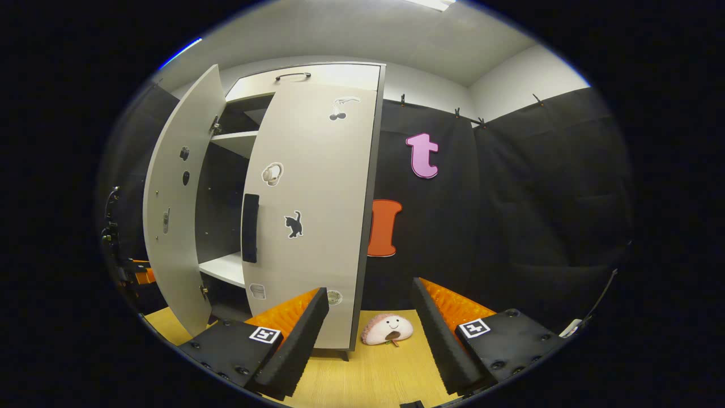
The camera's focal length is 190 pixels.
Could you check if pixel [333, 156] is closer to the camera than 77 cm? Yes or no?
yes
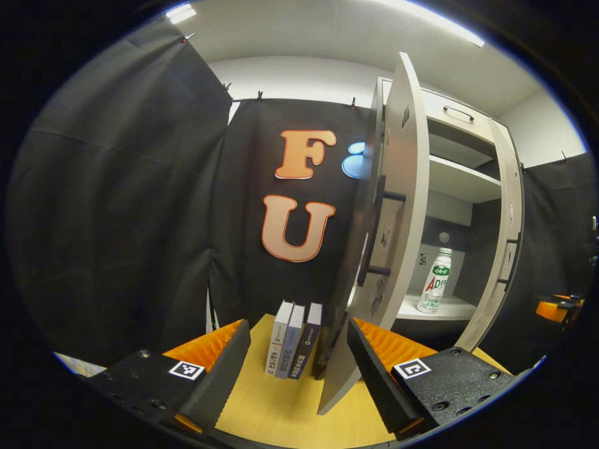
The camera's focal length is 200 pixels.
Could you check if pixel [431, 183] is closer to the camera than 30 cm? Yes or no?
no
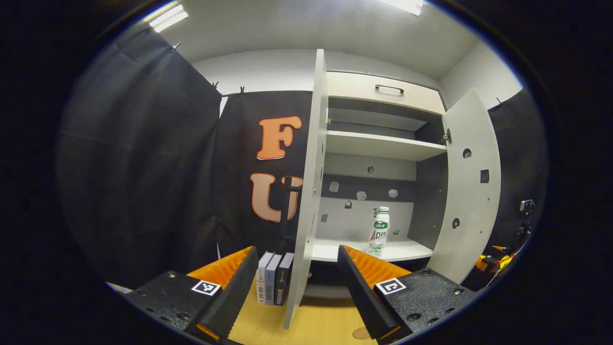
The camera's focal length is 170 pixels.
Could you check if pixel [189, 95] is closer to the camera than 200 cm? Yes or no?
yes
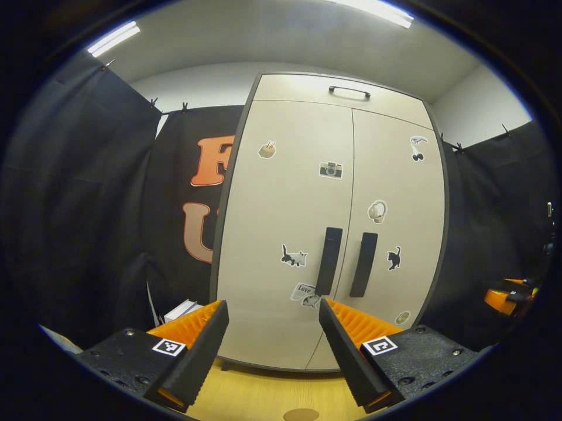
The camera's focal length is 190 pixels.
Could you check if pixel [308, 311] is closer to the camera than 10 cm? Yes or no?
no
